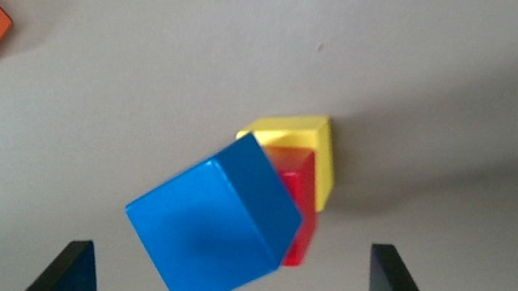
Measured across, the blue block seen at (x=215, y=228) comes to 2.3 in.
The depth of the yellow cube is 10.6 in.
The vector from the yellow cube seen at (x=307, y=132) to the red block seen at (x=294, y=163) has a length of 1.7 in.
